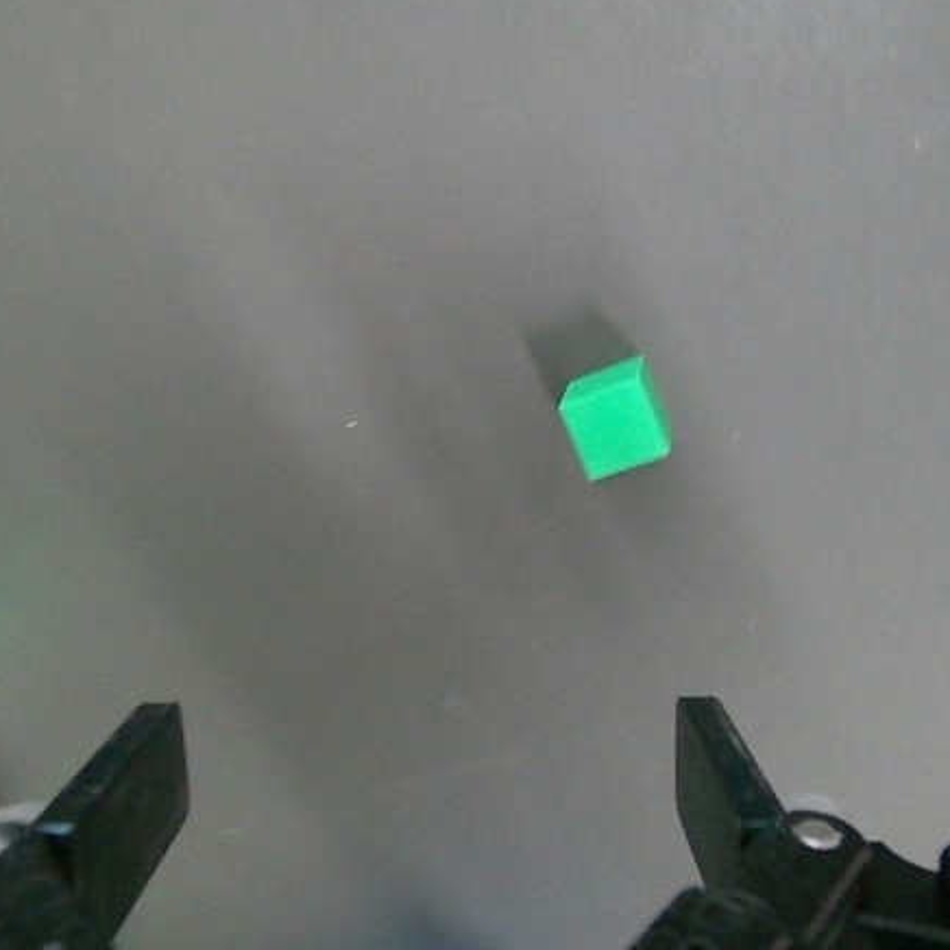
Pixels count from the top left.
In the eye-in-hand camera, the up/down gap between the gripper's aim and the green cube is 2.2in up.
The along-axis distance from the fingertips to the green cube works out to 7.5in.
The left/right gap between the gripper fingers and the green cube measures 2.5in to the right.
